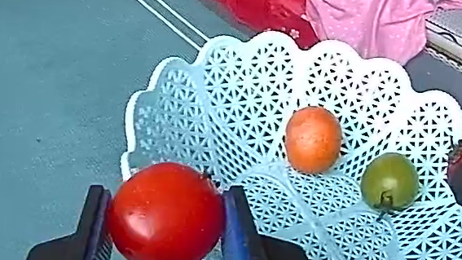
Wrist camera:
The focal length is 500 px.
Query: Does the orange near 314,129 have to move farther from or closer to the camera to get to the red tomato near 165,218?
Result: Closer.
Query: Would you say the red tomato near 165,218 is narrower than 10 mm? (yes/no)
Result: No.
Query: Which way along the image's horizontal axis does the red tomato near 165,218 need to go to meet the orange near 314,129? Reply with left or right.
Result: Right.
